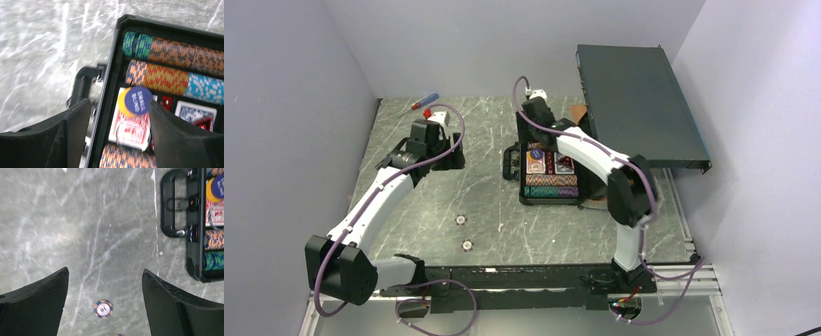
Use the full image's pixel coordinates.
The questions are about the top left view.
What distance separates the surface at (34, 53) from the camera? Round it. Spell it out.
twelve inches
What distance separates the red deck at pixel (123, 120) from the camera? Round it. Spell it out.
ten inches
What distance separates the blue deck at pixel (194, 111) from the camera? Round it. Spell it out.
ten inches
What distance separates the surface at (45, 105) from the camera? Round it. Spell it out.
twelve inches
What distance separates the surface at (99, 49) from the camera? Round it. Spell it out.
eleven inches
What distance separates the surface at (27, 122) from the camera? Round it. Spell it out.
twelve inches
